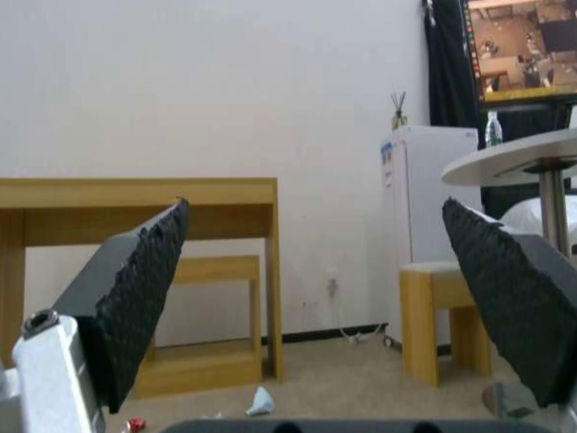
Of point (301, 407) and point (293, 286), the one sitting further away is point (293, 286).
The distance from the camera to point (380, 291) is 2.35 metres.
The depth of point (173, 413) is 1.27 metres.
